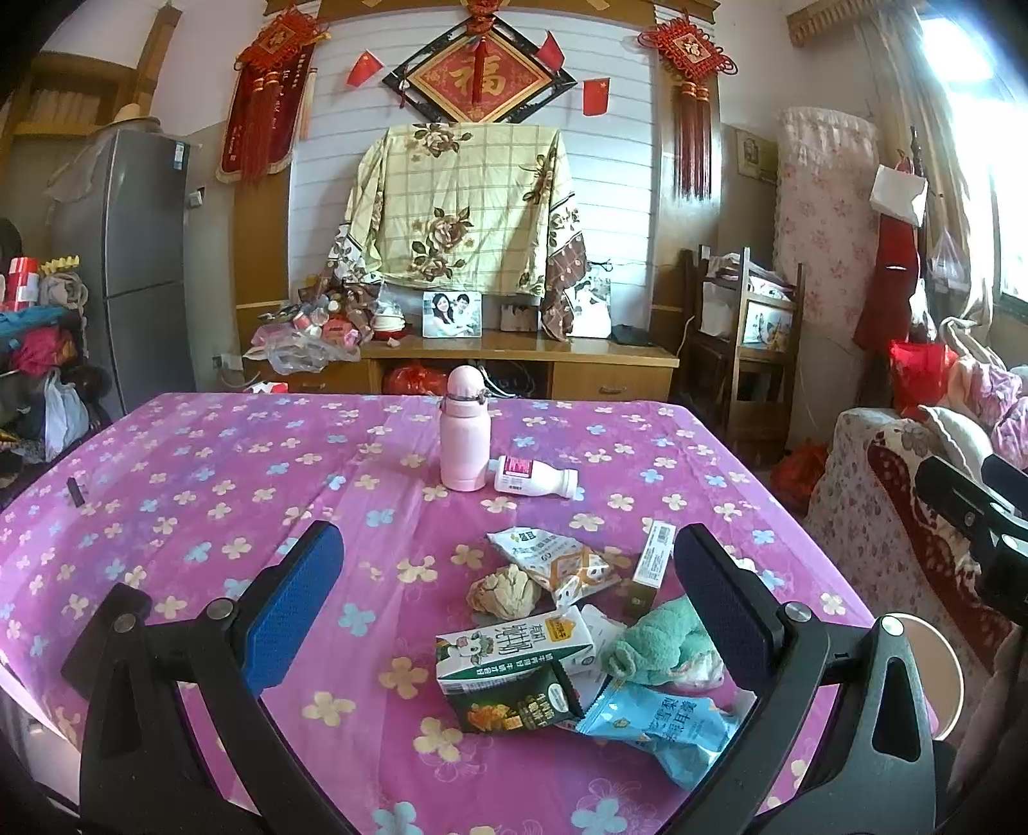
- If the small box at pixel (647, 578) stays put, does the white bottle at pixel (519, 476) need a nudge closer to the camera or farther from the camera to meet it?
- Closer.
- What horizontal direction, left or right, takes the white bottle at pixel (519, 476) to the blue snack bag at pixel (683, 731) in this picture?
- Right.
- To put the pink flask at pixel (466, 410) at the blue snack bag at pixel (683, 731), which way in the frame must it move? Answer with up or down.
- Down.
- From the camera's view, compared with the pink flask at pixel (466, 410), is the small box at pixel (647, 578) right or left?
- Right.
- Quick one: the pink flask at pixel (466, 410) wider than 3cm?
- Yes.
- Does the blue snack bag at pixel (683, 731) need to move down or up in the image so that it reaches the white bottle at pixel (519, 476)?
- Up.
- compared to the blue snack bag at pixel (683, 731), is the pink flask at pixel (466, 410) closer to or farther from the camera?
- Farther.
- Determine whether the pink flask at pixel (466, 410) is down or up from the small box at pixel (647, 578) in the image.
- Up.
